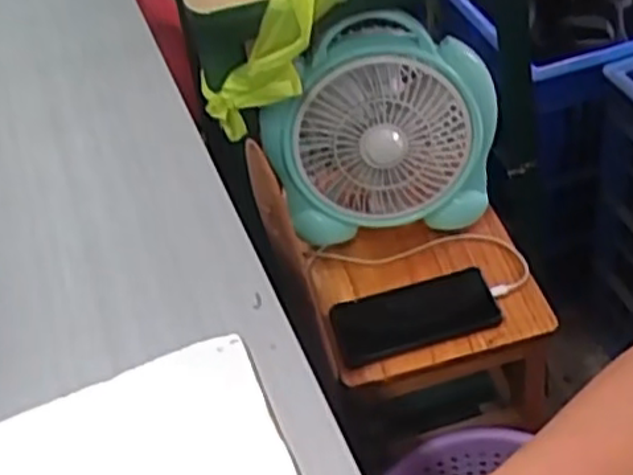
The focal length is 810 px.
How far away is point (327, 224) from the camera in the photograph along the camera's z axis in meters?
0.89

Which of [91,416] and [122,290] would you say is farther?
[122,290]

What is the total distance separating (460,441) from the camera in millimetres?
882

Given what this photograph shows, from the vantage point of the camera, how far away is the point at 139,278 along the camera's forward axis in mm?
499

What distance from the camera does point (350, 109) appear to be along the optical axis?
2.654 feet

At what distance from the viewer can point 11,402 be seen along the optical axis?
44.3 centimetres

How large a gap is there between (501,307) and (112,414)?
0.49 metres

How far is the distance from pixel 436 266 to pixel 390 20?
0.26m

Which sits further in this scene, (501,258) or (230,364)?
(501,258)

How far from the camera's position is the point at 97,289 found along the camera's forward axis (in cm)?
50.4

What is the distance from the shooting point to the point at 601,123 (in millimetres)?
1060

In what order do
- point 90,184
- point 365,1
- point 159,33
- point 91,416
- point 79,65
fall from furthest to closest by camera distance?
point 159,33 > point 365,1 > point 79,65 > point 90,184 > point 91,416

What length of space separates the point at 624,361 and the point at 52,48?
527 mm

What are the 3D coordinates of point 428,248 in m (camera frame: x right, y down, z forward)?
(0.124, 0.012, 0.885)

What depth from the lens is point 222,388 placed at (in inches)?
16.43

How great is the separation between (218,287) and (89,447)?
0.12 meters

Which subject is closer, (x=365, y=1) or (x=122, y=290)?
(x=122, y=290)

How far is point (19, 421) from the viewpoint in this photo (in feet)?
1.38

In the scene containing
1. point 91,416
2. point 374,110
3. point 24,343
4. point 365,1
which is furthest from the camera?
point 374,110

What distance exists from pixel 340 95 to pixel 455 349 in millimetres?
279

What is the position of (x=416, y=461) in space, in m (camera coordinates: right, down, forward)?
(0.110, 0.243, 0.877)

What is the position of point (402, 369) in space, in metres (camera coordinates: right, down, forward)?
(0.084, 0.129, 0.789)
